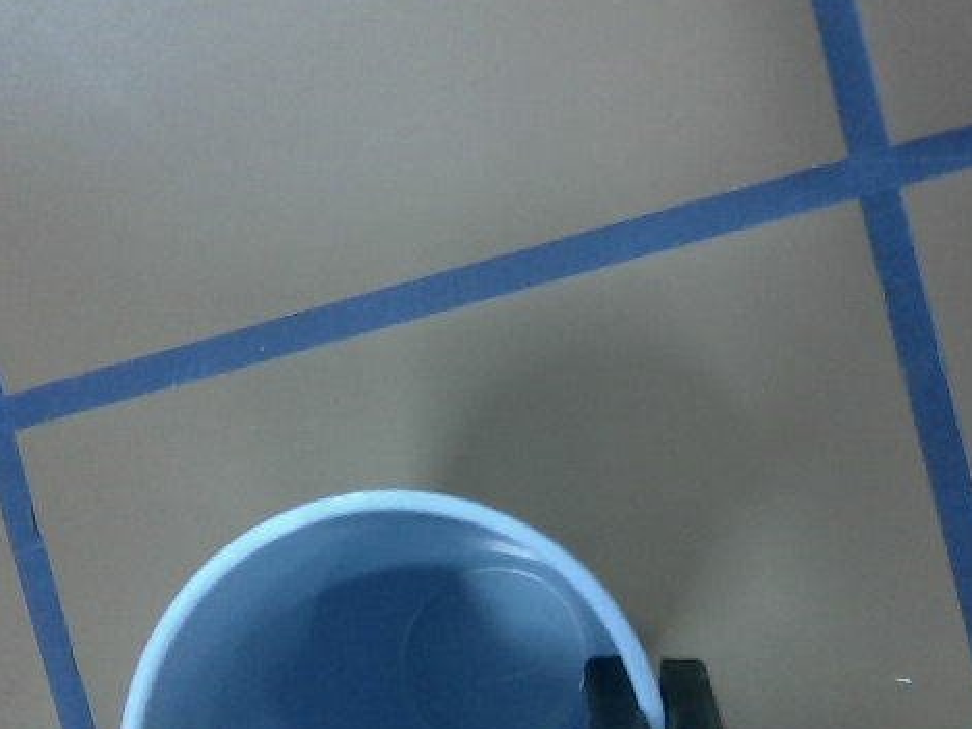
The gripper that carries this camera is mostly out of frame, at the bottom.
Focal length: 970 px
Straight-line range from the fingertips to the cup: 87 millimetres.
